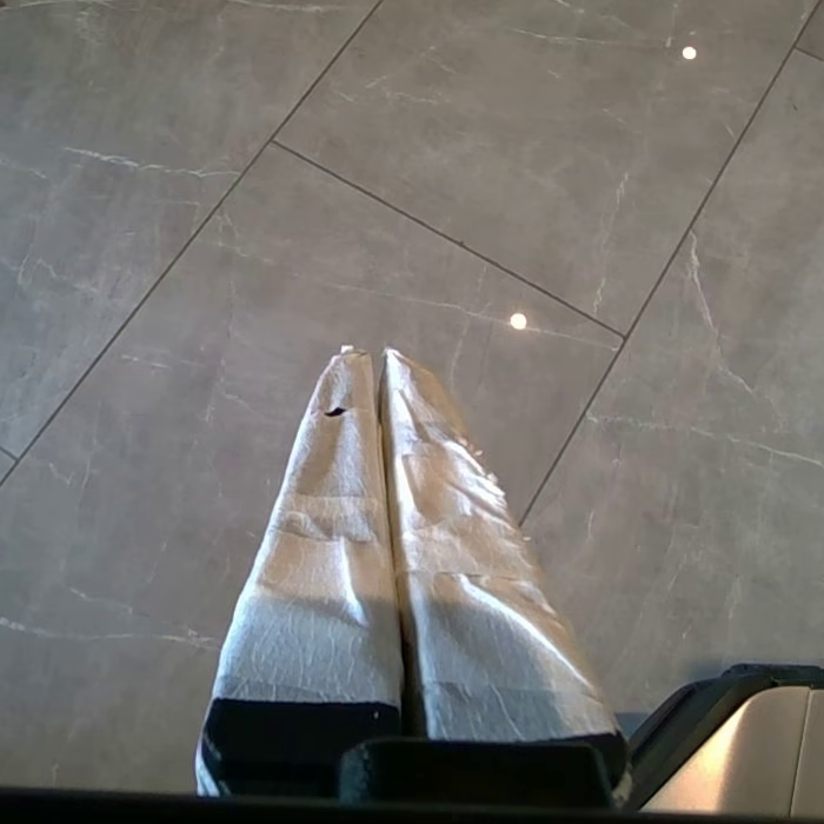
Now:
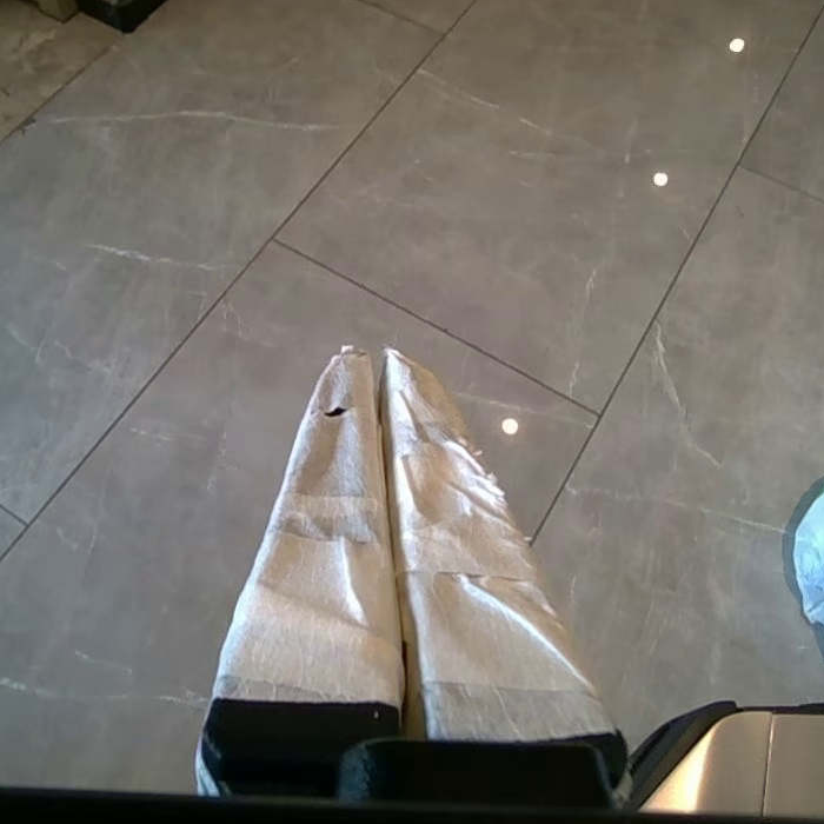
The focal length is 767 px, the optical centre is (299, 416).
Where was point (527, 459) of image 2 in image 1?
[547, 385]
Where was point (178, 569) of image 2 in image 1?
[176, 504]
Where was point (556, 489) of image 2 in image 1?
[576, 416]
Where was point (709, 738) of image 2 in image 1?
[739, 715]
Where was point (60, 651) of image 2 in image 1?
[57, 590]
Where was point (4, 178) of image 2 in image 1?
out of view
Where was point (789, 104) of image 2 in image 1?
out of view
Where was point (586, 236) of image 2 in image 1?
[619, 133]
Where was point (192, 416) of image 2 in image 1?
[188, 340]
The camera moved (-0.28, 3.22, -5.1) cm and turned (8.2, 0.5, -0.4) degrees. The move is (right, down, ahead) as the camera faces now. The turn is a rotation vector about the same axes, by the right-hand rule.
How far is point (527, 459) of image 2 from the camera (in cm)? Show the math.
Same point in image 1: (547, 385)
Lens distortion: small
Corrected for the turn = (547, 385) rotated by (-8.2, -0.5, 0.4) degrees = (541, 497)
Disparity in y = 497 - 459 = 38 px
Pixels from centre = 497 - 416 = 81 px
Depth = (focal length · move down - pixels from centre · move ahead) / disparity = (767 · 3.22 - 81 · (-5.1)) / 38 = (2469.74 - (-413.1)) / 38 = 2882.84 / 38 = 75.9 cm
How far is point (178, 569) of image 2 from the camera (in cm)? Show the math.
Same point in image 1: (176, 504)
Lens distortion: small
Corrected for the turn = (176, 504) rotated by (-8.2, -0.5, 0.4) degrees = (165, 617)
Disparity in y = 617 - 569 = 48 px
Pixels from centre = 617 - 416 = 201 px
Depth = (focal length · move down - pixels from centre · move ahead) / disparity = (767 · 3.22 - 201 · (-5.1)) / 48 = (2469.74 - (-1025.1)) / 48 = 3494.84 / 48 = 72.8 cm
